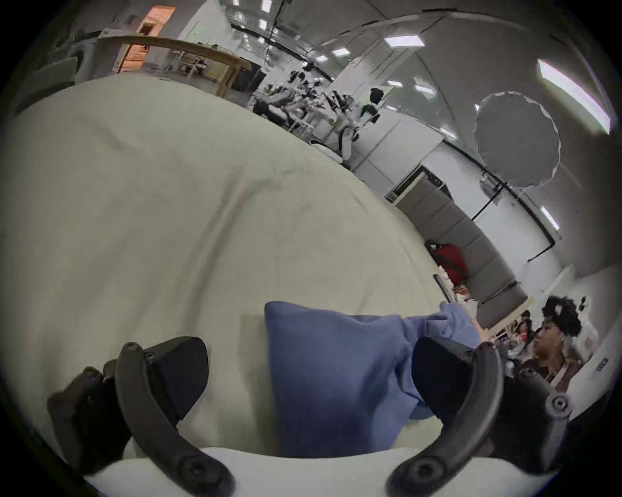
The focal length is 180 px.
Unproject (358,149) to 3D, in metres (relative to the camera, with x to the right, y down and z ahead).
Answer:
(0.980, -2.081, 3.415)

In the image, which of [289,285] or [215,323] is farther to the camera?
[289,285]

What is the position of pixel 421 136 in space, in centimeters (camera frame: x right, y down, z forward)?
(182.5, -186.6, 231.6)

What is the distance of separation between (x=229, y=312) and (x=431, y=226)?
4.260 ft

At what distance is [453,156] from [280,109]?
22.386ft

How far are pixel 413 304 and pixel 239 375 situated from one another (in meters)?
0.326

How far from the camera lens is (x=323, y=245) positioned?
0.786 ft

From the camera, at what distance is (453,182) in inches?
209.61

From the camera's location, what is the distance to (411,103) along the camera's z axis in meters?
6.056

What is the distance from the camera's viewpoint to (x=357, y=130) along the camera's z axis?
2.188 metres

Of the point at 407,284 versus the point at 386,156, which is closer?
the point at 407,284

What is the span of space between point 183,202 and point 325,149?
8.348 feet

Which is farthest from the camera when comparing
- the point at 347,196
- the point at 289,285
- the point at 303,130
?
the point at 303,130

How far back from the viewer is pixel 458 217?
0.915 metres

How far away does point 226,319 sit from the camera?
4.02 inches

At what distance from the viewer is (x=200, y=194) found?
0.160 metres

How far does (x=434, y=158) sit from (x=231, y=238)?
28.581 ft

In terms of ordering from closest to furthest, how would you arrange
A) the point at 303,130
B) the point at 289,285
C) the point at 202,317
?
the point at 202,317 → the point at 289,285 → the point at 303,130

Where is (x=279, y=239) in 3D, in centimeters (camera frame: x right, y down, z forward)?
(-3.3, -1.0, 19.1)

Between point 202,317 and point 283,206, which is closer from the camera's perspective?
point 202,317

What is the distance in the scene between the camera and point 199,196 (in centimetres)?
15.7

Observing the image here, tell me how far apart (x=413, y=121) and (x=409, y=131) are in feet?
0.844

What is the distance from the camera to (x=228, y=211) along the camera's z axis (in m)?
0.171
